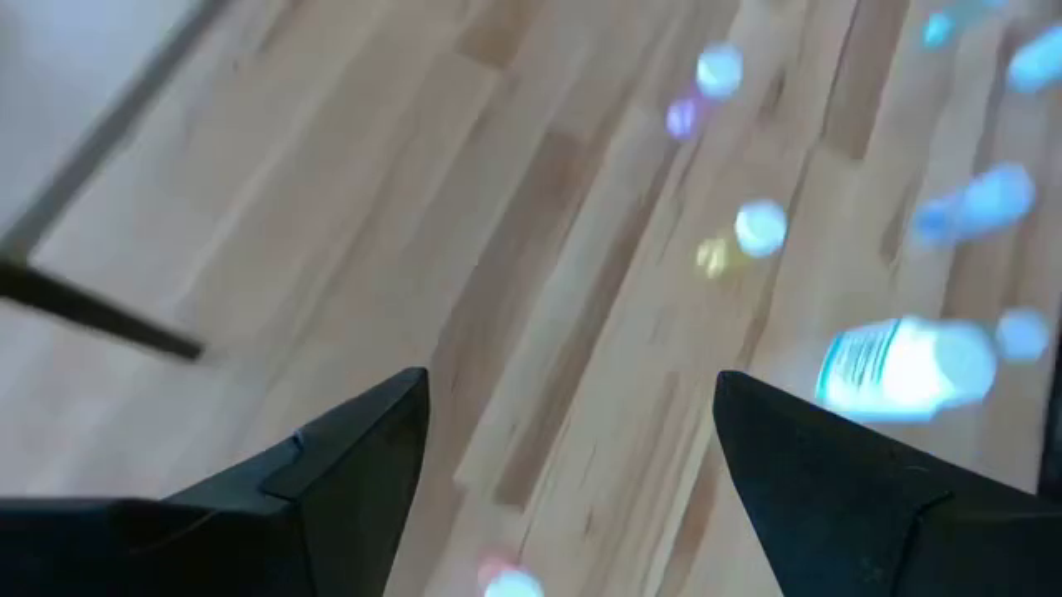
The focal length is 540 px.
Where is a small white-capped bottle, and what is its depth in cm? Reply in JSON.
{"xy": [986, 206], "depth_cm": 34.0}
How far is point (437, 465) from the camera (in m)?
0.30
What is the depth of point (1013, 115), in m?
0.44
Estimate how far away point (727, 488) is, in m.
0.33
